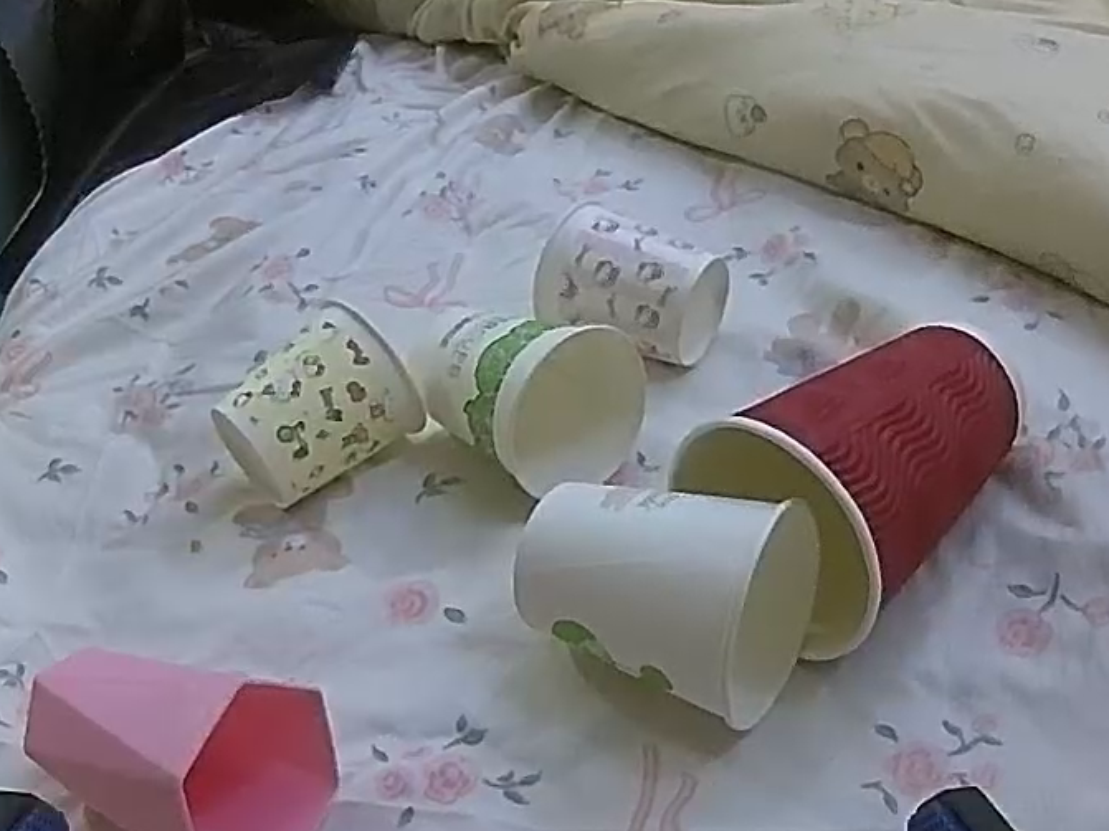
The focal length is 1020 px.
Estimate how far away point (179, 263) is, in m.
0.603
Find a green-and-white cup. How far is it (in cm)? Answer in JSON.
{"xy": [536, 398], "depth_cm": 38.1}
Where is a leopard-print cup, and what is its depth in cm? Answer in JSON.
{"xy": [316, 420], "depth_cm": 41.1}
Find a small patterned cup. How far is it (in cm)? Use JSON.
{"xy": [630, 286], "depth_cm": 44.1}
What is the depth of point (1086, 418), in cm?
35.9
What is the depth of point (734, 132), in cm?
56.2
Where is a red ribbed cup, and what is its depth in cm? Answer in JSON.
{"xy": [876, 443], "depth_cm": 30.5}
